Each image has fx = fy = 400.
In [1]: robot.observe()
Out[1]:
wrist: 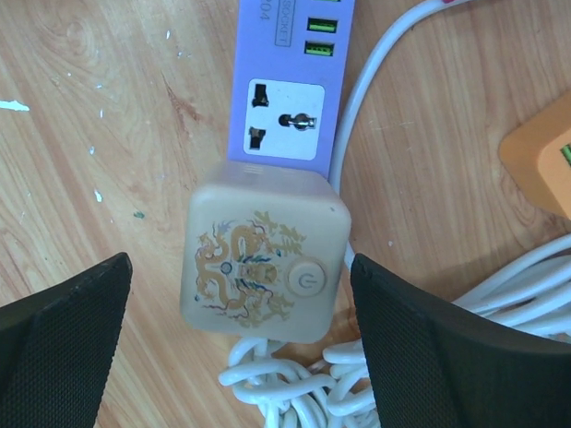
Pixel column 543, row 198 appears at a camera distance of 21 cm.
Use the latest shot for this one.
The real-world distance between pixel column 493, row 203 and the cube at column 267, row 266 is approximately 16 cm.
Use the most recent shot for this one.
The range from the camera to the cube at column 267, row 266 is 14 cm.
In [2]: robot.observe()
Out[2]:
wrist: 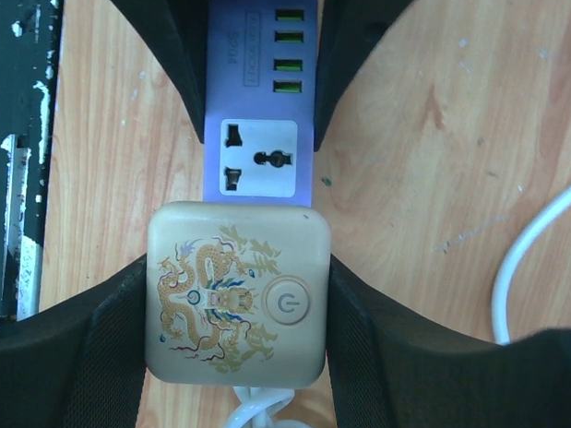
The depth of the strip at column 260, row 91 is 17 cm.
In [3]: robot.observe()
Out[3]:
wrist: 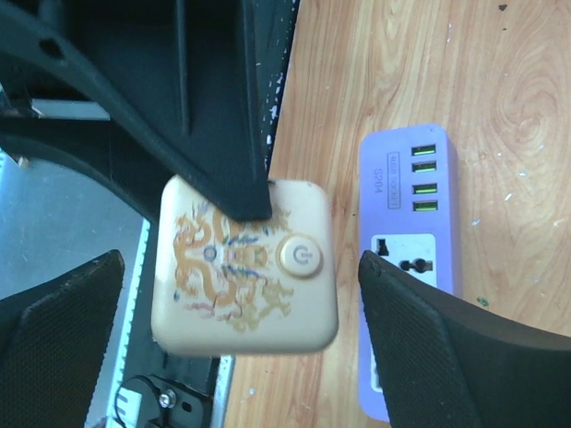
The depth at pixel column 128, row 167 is 18 cm.
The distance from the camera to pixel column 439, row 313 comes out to 9 cm.
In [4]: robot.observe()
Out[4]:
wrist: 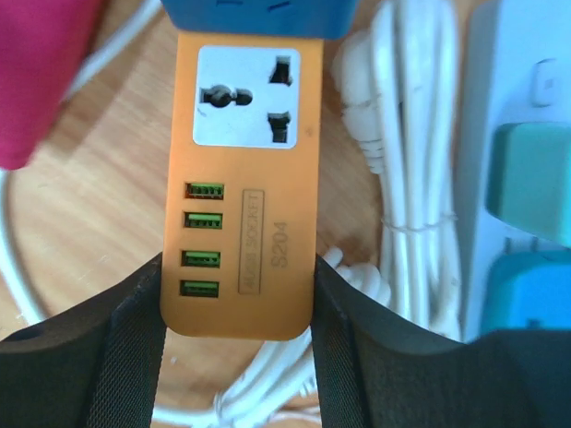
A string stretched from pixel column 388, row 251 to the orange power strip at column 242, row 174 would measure 9 cm.
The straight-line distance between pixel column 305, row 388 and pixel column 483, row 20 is 19 cm.
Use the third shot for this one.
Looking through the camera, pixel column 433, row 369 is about 9 cm away.
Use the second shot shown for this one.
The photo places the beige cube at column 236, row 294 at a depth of 12 cm.
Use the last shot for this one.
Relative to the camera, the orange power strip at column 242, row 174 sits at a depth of 12 cm.
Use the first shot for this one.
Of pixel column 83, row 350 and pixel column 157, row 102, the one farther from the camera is pixel column 157, row 102.
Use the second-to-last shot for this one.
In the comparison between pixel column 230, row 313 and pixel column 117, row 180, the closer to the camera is pixel column 230, row 313.
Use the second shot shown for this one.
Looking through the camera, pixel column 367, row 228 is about 22 cm away.
